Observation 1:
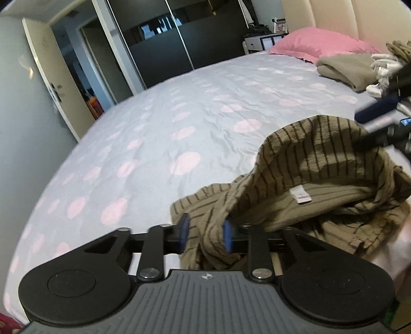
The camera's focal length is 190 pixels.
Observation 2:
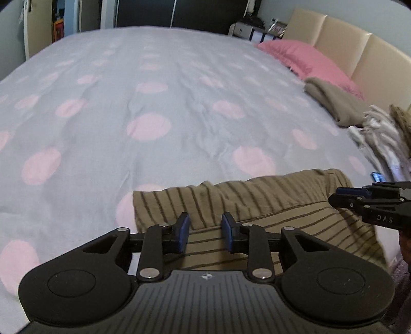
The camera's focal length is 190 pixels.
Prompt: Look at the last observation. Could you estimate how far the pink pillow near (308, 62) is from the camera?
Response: around 32.9 inches

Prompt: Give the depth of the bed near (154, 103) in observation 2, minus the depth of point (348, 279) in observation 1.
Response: 10.8 inches

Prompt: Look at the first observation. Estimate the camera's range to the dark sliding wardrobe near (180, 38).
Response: around 73.6 inches

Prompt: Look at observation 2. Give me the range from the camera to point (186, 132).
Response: around 11.4 inches

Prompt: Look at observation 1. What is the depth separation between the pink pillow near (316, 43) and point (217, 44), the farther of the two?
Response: around 45.2 inches

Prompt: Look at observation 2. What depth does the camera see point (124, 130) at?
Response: around 10.0 inches

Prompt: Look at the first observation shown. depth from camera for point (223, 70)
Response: around 42.4 inches

